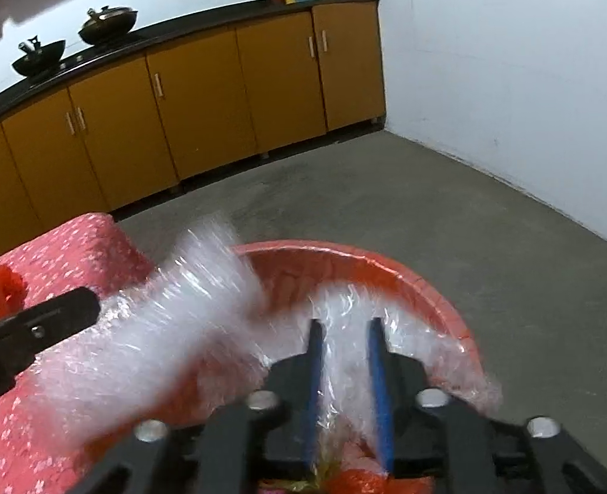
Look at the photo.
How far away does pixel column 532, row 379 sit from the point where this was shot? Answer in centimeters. It's roughly 61.1 centimeters from the lens.
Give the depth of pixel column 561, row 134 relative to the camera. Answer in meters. Looks like 0.919 meters.
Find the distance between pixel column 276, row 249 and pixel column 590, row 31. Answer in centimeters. My estimate is 108.8 centimeters.
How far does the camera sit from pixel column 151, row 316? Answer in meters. About 0.137 meters from the camera.
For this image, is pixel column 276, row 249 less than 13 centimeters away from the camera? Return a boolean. false
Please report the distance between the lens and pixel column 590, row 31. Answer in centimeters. It's 64.7 centimeters away.
